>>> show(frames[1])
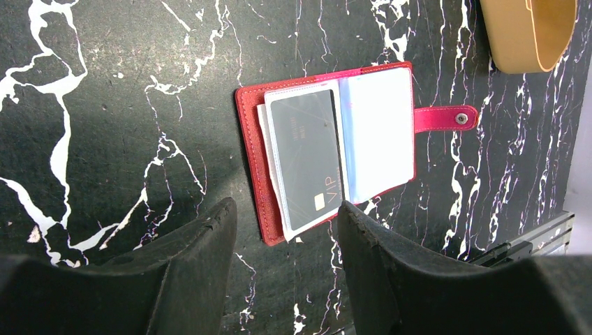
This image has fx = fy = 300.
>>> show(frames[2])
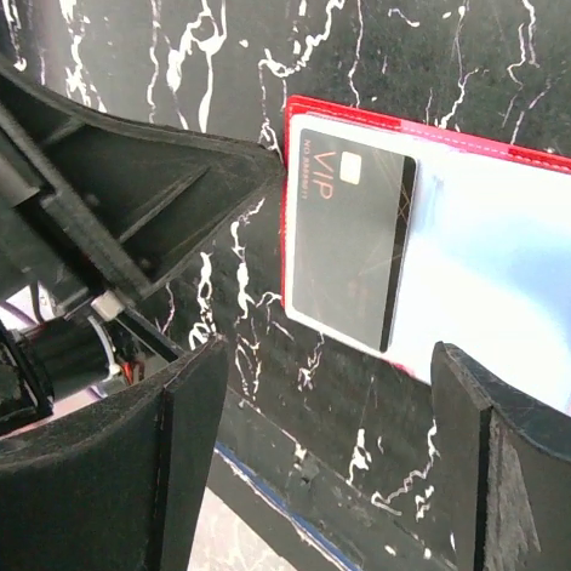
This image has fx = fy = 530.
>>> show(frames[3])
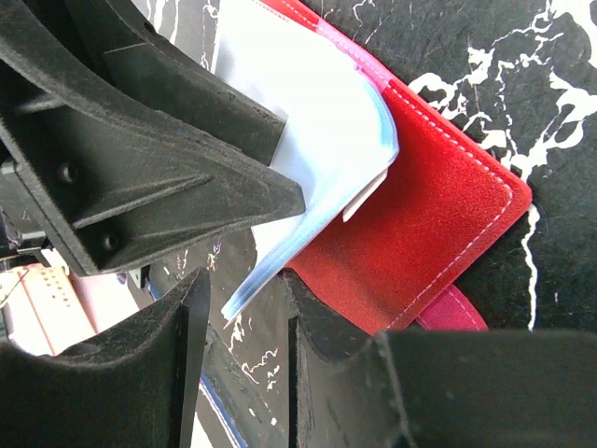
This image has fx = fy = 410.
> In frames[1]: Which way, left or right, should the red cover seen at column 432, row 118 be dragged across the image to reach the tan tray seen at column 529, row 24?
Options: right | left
right
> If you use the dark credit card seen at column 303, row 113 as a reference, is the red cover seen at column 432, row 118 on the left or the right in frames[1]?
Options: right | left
right
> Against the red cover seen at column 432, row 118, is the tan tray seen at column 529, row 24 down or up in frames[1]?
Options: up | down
up
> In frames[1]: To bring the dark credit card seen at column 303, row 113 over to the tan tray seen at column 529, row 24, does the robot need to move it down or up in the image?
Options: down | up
up
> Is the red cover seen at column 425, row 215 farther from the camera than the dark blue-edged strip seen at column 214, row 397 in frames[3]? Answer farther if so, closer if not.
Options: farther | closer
closer
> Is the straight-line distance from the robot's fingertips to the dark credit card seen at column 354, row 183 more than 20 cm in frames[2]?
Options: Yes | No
No
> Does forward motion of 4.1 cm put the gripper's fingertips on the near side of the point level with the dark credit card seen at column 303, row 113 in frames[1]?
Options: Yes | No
Yes
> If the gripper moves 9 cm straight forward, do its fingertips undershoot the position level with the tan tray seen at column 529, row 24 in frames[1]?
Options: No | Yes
Yes
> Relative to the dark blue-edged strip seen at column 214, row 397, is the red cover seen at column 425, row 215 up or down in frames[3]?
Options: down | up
up
